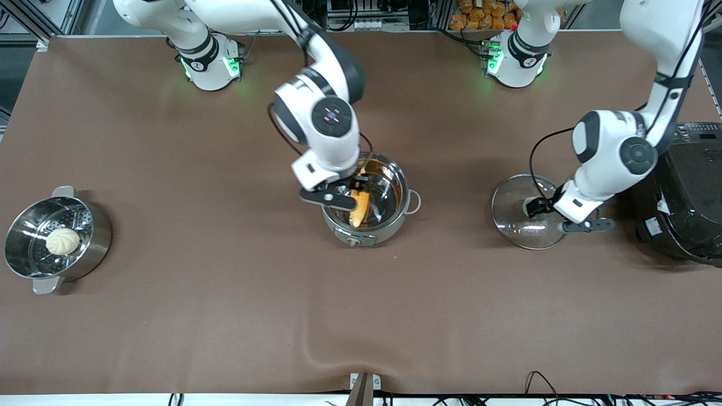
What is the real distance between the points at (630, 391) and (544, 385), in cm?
21.3
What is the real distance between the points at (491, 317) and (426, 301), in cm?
17.6
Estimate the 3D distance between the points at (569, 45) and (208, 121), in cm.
128.1
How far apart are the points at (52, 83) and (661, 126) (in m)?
1.78
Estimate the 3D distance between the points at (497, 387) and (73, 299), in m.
1.17
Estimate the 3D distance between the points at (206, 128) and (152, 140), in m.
0.18
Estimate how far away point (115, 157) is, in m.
1.19
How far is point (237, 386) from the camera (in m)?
0.96
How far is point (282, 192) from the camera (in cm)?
114.6
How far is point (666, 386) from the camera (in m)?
0.93
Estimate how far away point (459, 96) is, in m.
1.25
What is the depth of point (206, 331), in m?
1.01
